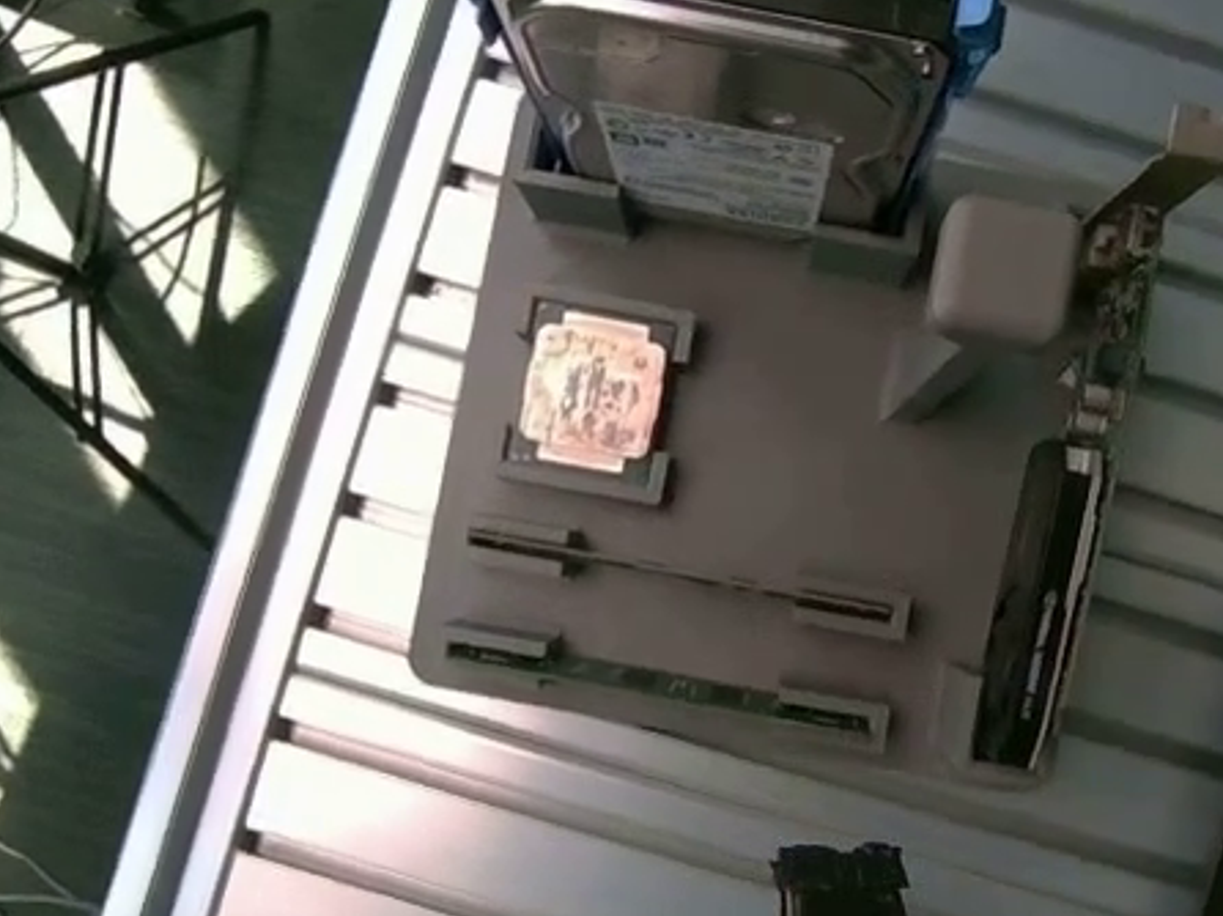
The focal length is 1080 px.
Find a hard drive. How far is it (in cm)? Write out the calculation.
Position in the image: (758, 80)
Opposite edges: (490, 12), (943, 108)
Apparent span = sqrt((943 - 490)^2 + (108 - 12)^2) = 463 px
Real span ≈ 10.6 cm
Depth = focal length * real span / apparent span = 1080 * 10.6 / 463 = 24.7 cm
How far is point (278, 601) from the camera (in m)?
0.369
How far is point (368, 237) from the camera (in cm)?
37.6
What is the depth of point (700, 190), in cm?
32.2
